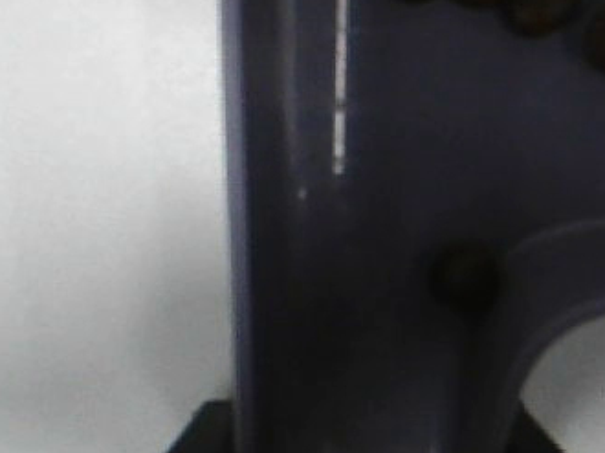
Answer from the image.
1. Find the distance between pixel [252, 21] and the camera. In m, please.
0.107
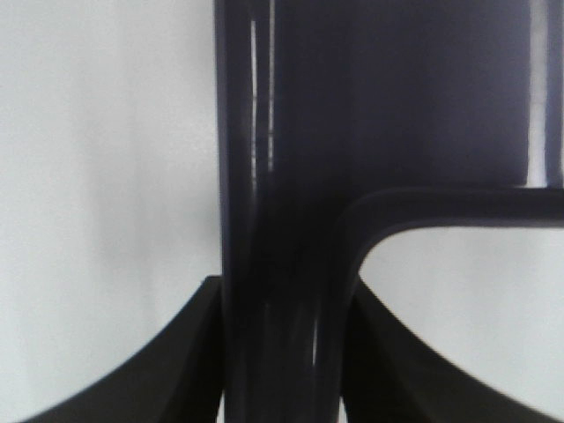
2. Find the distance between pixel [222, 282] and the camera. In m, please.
0.113
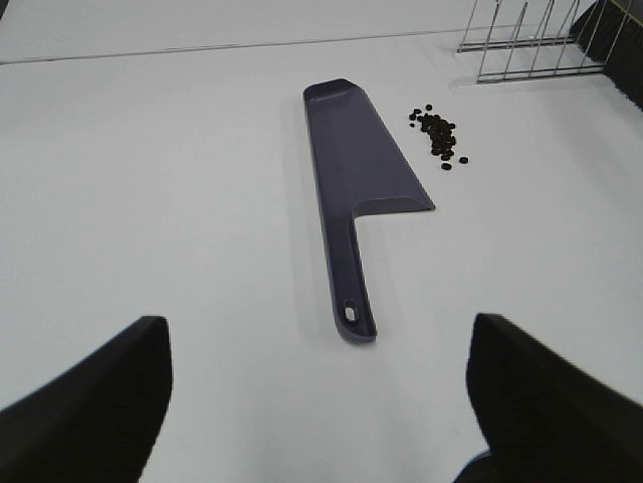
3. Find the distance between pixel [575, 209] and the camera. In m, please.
0.502
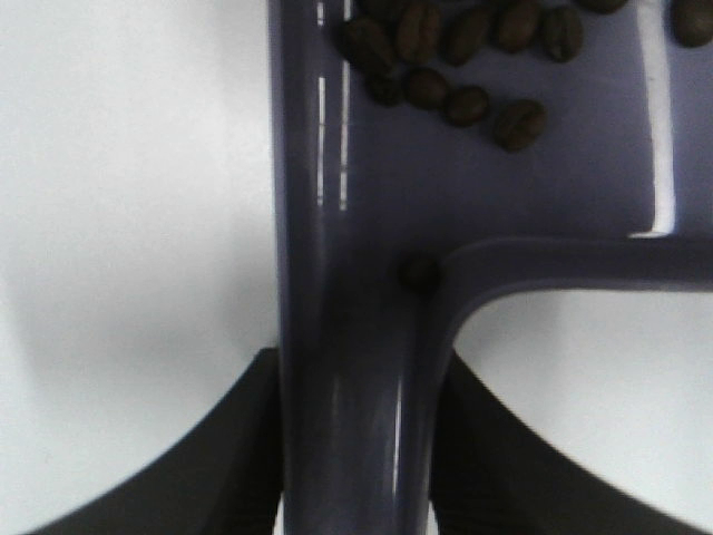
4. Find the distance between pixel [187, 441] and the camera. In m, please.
0.082
